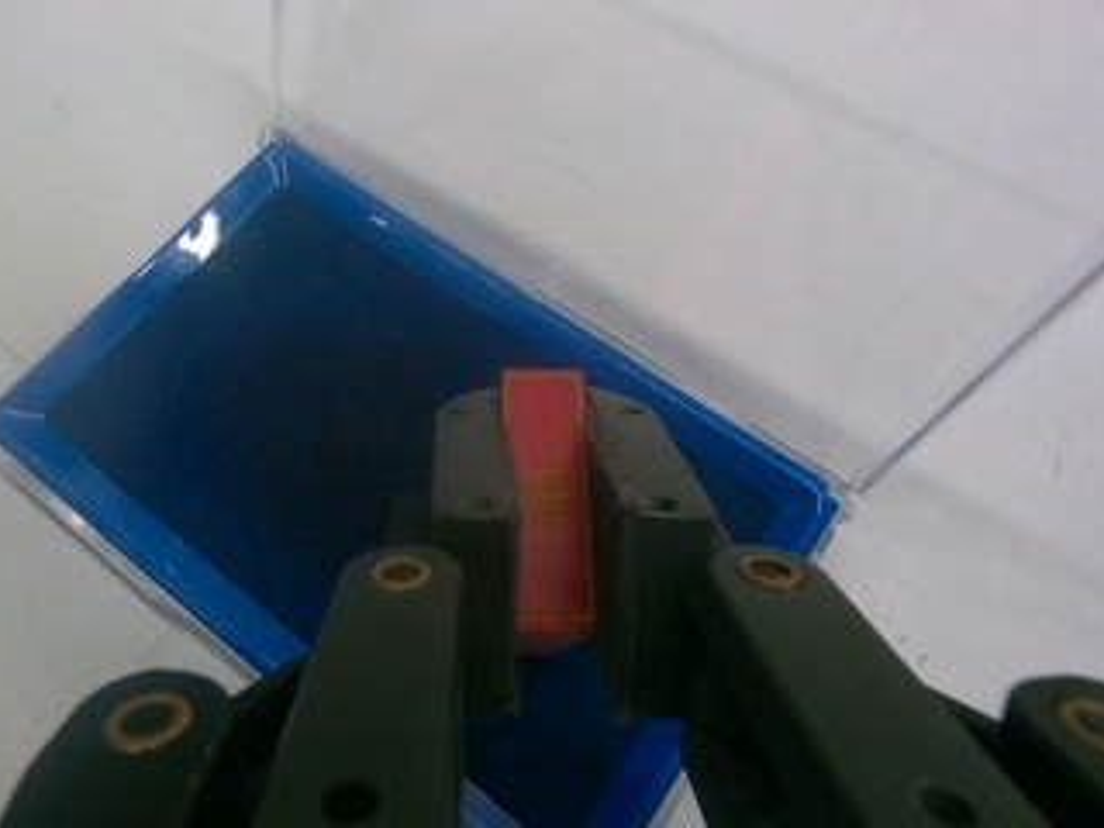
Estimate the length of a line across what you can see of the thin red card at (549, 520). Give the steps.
Real span ≈ 3.8 cm
Edges: (541, 372), (557, 651)
Span in pixels = √((557 - 541)² + (651 - 372)²) = 279 px
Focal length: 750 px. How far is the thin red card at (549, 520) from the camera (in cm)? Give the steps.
Depth = focal length · real span / span in pixels = 750 · 3.8 / 279 = 10.2 cm
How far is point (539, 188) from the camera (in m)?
0.175
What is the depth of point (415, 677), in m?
0.058
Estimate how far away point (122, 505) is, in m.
0.131
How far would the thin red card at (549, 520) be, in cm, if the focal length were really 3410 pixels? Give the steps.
Depth = focal length · real span / span in pixels = 3410 · 3.8 / 279 = 46.4 cm
